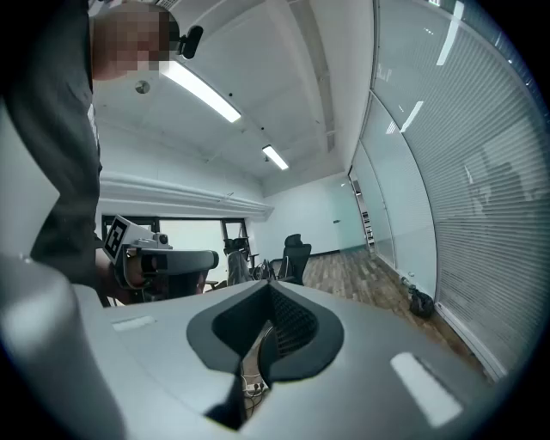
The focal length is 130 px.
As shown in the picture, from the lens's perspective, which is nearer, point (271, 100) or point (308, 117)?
point (271, 100)

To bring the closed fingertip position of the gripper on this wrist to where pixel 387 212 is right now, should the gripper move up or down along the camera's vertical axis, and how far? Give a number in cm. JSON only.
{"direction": "up", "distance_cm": 15.4}

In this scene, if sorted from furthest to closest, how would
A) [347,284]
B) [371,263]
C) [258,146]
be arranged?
[258,146], [371,263], [347,284]

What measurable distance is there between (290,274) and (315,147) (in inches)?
158.74

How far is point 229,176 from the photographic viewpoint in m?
3.454

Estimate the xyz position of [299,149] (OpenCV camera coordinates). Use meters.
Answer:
(0.854, -2.184, 3.788)

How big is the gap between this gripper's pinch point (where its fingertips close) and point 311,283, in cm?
268.2

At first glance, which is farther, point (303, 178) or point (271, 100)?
point (303, 178)

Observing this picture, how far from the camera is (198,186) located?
2.492 metres

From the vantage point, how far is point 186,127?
1.922m

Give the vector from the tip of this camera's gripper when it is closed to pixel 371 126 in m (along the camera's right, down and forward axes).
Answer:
(1.424, -1.371, 1.247)

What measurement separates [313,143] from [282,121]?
146.6cm

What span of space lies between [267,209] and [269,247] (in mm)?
1407

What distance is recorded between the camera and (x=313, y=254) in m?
4.159

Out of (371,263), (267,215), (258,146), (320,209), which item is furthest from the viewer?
(267,215)

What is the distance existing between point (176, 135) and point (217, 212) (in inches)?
75.96

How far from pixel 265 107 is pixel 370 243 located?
15.119ft

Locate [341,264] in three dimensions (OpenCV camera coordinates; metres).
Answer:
(1.696, 1.118, 2.875)

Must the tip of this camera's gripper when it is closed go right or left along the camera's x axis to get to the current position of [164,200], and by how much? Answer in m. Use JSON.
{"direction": "left", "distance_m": 1.839}

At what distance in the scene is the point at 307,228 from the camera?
13.990ft

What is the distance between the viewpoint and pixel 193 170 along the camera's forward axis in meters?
2.415

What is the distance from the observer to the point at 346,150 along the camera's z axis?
2.880 metres

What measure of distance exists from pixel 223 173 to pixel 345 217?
3847mm

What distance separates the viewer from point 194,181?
7.909ft

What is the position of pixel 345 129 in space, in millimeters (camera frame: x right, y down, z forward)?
(1631, -2016, 2358)

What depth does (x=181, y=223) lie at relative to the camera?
2436mm
